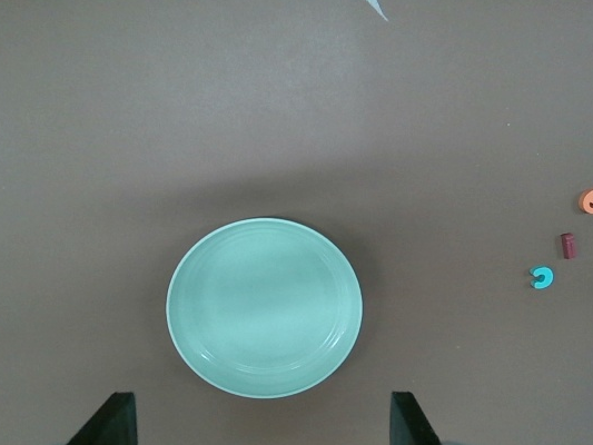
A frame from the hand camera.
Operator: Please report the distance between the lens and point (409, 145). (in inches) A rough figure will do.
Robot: Roughly 17 in.
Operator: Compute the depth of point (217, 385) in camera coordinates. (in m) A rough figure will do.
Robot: Maybe 0.44 m.
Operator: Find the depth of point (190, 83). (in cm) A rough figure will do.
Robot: Somewhere near 41 cm.
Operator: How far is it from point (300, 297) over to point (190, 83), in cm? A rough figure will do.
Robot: Somewhere around 24 cm.
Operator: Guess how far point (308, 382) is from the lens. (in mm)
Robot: 451 mm or so.
